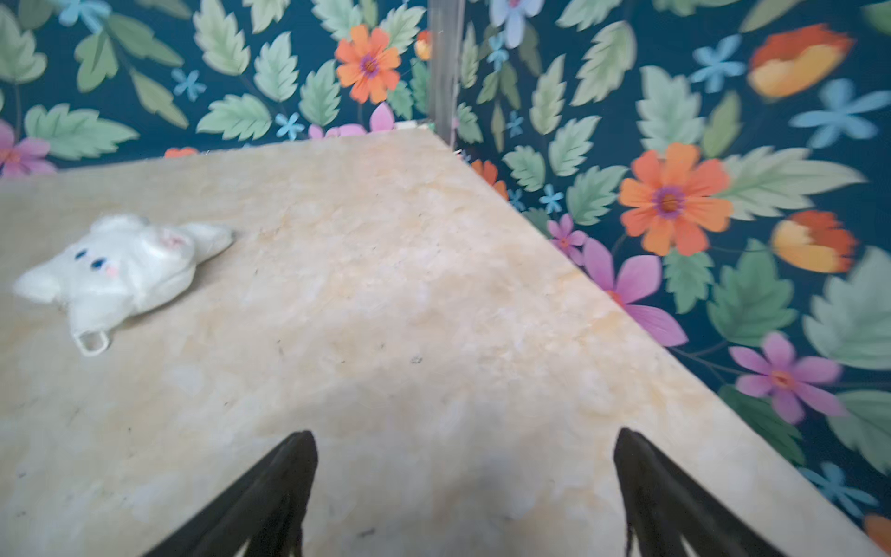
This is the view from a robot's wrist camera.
The lateral correction needed for the white plush is to the left.
The vertical component of the white plush's offset from the gripper axis, in the wrist image, is 0.5 cm up.
The estimated depth of the white plush from the camera is 19.0 cm.
